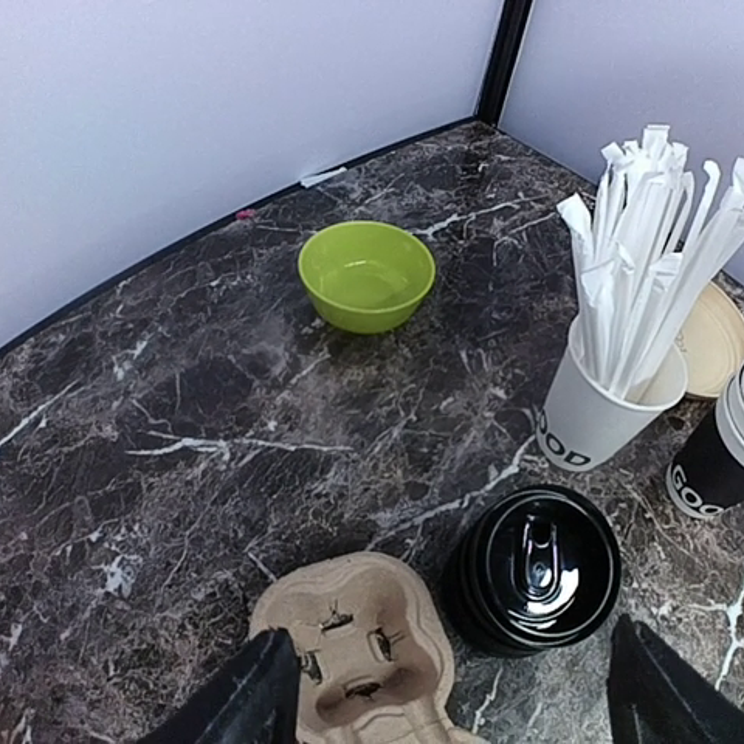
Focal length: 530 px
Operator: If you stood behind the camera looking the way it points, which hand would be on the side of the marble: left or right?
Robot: left
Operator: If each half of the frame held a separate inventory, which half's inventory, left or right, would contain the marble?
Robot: left
